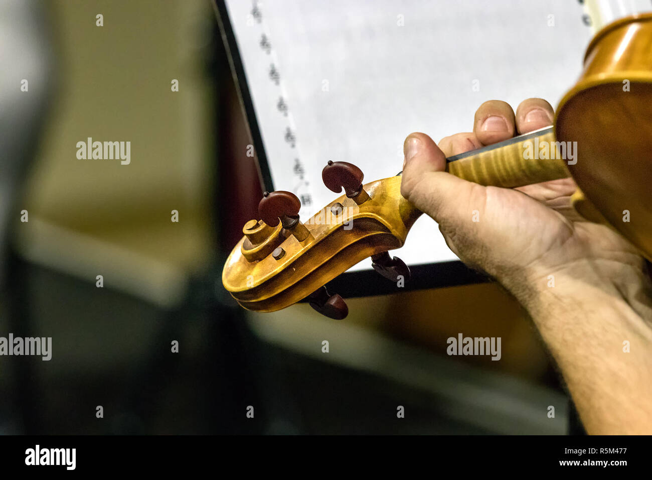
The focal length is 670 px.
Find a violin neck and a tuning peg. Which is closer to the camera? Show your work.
Violin neck: at (515, 160), depth ≈ 32.1 cm
Tuning peg: at (283, 212), depth ≈ 35.7 cm
Depths: 32.1 < 35.7
Answer: violin neck
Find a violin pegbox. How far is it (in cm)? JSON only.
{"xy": [318, 243], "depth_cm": 36.5}
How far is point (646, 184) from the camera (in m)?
0.269
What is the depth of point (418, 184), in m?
0.338
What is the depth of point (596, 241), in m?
0.374
